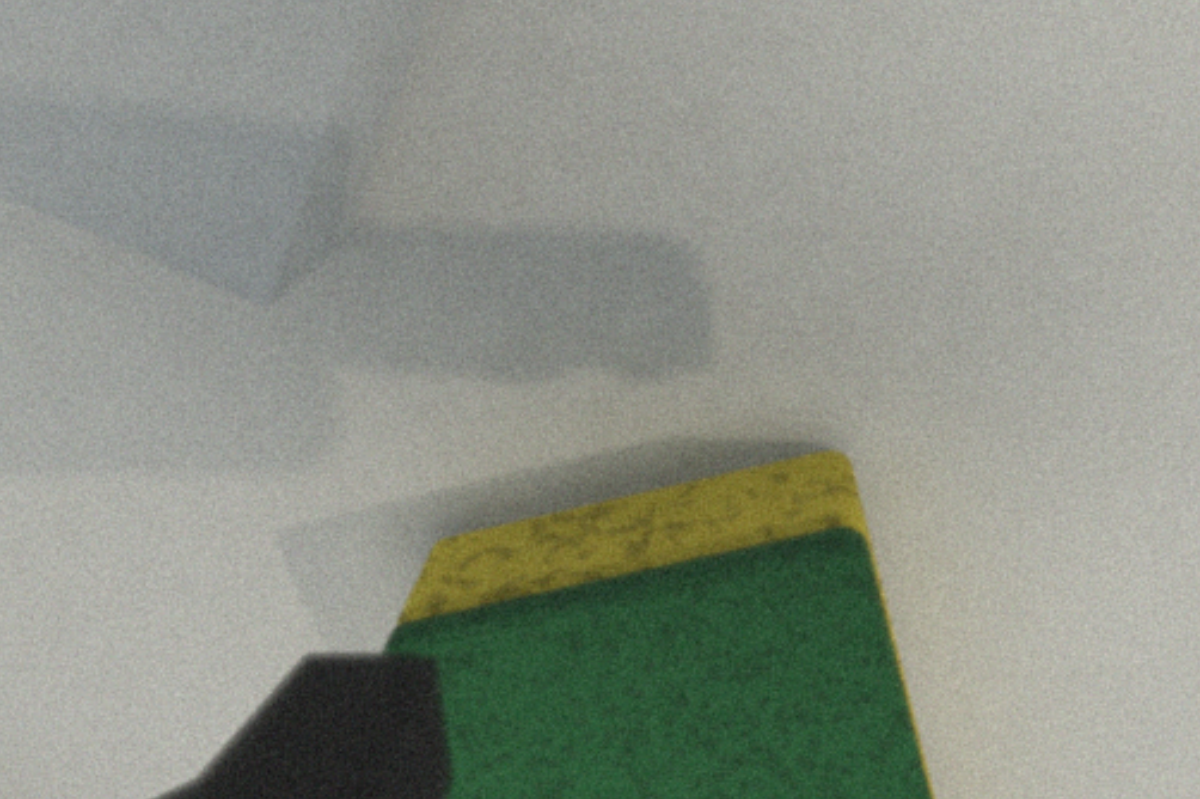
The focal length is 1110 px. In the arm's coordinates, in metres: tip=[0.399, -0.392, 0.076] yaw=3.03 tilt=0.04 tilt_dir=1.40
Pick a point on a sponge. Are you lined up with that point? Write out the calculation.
Sponge: at (689, 728)
Spot straight below the gripper: (823, 359)
Error right in the picture ~ -0.017 m
Error up in the picture ~ -0.037 m
Picture right, in the arm's axes = (cos(yaw), sin(yaw)) = (cos(3.03), sin(3.03)) = (-0.994, 0.111)
Picture up, in the arm's axes = (-sin(yaw), cos(yaw)) = (-0.111, -0.994)
Move = error right * picture right + error up * picture up = -0.017 * (-0.994, 0.111) + (-0.037) * (-0.111, -0.994) = (0.021, 0.035) m
Goal = tip + move = (0.399, -0.392) + (0.021, 0.035) = (0.420, -0.357) m
Length of the move = sqrt(0.021**2 + 0.035**2) = 0.041 m
Lined up (within 0.02 m)? 0.041 >= 0.02, so no
